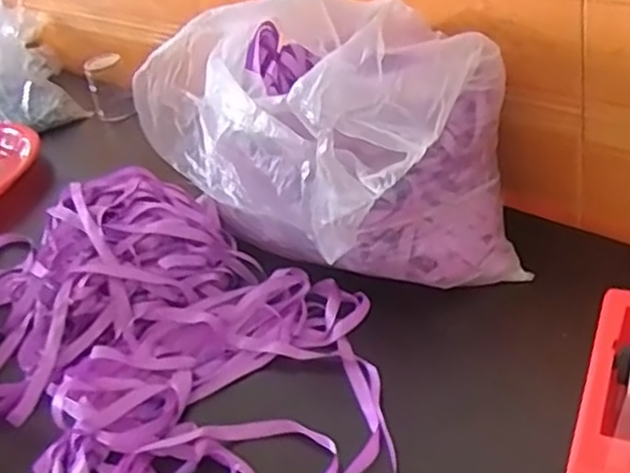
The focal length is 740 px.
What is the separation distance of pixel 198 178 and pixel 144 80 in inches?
3.45

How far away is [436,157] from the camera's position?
0.539m

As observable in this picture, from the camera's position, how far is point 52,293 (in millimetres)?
619

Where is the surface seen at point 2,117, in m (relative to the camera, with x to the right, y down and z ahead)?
(-0.416, -0.161, 1.037)

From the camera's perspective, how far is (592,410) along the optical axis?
0.398 m

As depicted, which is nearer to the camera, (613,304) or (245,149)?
(613,304)

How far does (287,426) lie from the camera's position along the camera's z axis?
50.2 centimetres

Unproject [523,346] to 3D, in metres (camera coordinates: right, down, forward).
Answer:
(0.154, 0.081, 0.537)

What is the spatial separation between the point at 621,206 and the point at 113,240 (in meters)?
0.418

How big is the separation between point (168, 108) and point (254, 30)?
0.313ft

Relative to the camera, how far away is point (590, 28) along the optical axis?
0.519 meters

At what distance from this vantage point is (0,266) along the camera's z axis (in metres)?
0.760

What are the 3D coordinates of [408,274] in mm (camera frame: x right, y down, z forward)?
(72, 29, 562)

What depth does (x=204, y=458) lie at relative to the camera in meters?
0.495

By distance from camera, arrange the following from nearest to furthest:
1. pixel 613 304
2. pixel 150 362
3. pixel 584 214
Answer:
pixel 613 304, pixel 150 362, pixel 584 214

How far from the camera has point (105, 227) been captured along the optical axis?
0.622 metres

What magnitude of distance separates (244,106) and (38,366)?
25.0cm

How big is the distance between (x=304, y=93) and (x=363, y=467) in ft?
0.785

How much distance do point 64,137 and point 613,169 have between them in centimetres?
71.6

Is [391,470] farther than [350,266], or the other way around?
[350,266]

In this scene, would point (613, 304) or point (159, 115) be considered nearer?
point (613, 304)

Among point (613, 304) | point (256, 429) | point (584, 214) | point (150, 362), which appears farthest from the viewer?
point (584, 214)

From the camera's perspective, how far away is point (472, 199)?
0.567m
